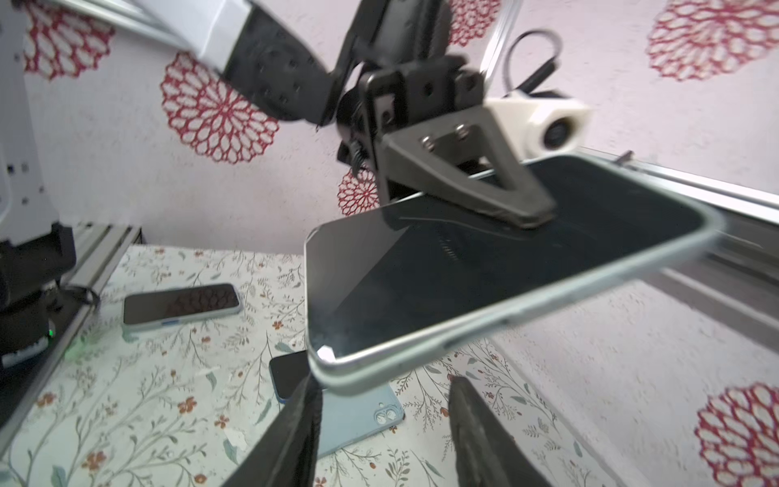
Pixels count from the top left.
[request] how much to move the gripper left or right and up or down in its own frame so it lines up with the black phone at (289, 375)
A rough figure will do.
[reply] It's 14 cm to the left and 25 cm down in the gripper's frame.
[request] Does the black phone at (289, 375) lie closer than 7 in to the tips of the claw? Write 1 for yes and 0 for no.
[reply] 0
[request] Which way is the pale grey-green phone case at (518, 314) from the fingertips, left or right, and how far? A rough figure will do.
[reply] That's 4 cm to the right.
